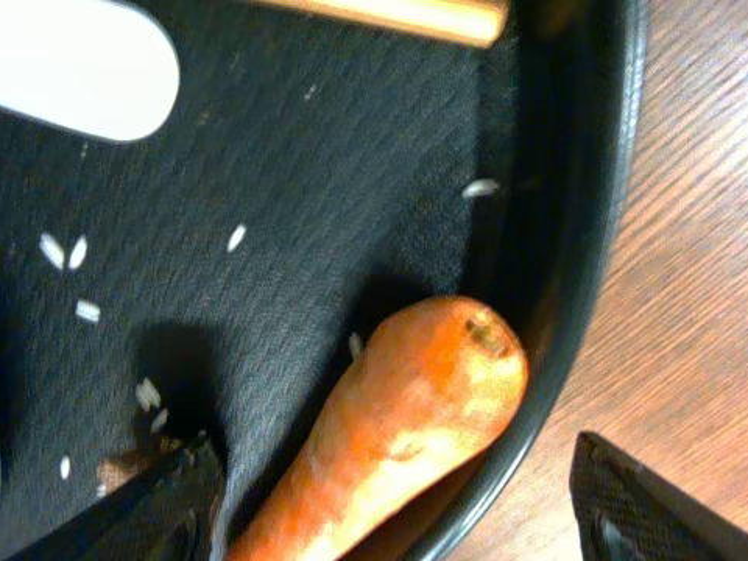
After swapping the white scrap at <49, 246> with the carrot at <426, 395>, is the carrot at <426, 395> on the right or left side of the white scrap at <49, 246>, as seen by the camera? left
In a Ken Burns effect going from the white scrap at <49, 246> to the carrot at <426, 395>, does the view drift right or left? right
